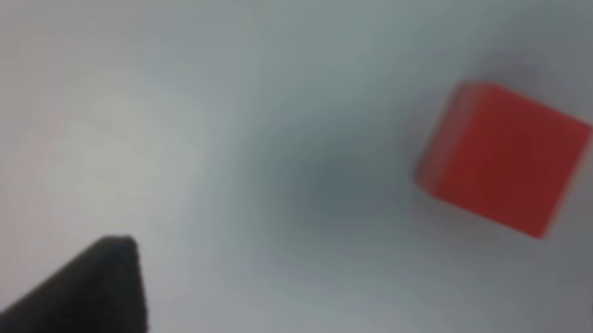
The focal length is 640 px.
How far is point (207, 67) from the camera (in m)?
0.248
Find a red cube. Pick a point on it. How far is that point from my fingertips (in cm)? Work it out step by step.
Where the fingertips would meet: at (362, 266), depth ≈ 12.0 cm
Red cube: at (502, 157), depth ≈ 21.0 cm
Forward = object depth - fingertip depth = 21.0 - 12.0 = 9.0 cm
Right of the fingertips ≈ 4.9 cm
Down from the fingertips ≈ -1.3 cm
Straight-line distance = sqrt(forward^2 + right^2 + down^2) = sqrt(9.0^2 + 4.9^2 + (-1.3)^2) = 10.3 cm
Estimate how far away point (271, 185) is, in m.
0.251
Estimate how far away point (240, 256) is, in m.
0.251
